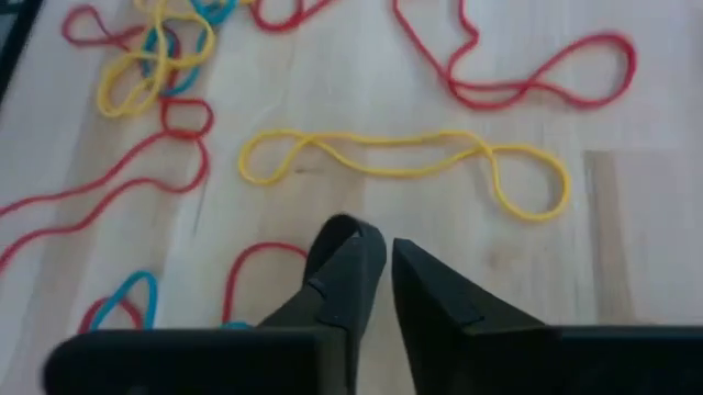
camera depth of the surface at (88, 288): 16.8cm.
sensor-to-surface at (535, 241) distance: 13.7cm.
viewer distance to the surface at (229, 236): 16.2cm.
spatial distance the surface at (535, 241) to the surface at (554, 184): 2.5cm.
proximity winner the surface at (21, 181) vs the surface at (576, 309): The surface at (576, 309).
